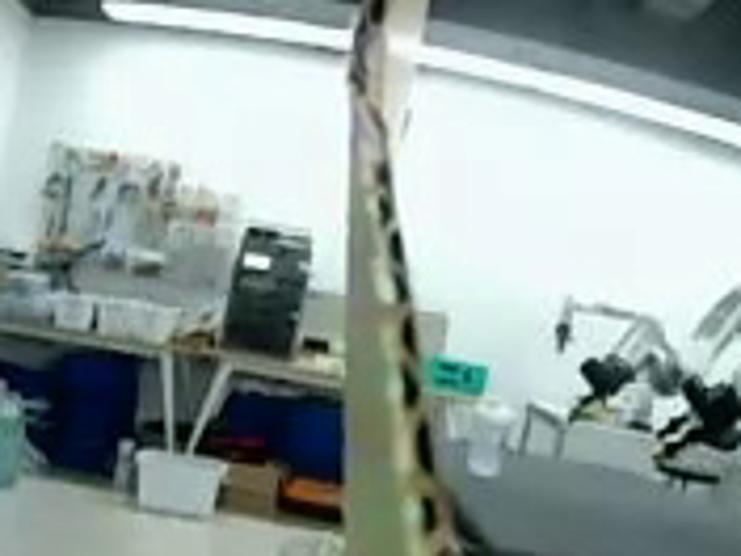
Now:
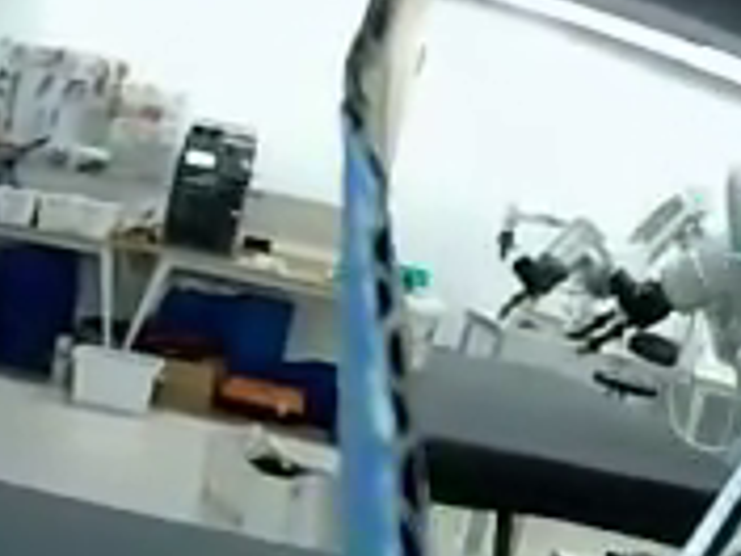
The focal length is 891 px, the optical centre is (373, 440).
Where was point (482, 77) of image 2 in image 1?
[533, 170]
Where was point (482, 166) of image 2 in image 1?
[538, 258]
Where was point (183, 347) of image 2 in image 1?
[246, 450]
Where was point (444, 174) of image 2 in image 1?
[499, 267]
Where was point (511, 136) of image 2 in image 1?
[563, 228]
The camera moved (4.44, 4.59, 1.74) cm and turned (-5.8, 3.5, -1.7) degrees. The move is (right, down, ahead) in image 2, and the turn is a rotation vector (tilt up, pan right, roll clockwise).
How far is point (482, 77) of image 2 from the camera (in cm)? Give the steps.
In image 1: (533, 170)
Lens distortion: too large to triangulate
Estimated depth ~ 464.9 cm
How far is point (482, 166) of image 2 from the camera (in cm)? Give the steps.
In image 1: (538, 258)
Lens distortion: too large to triangulate
Estimated depth ~ 472.3 cm
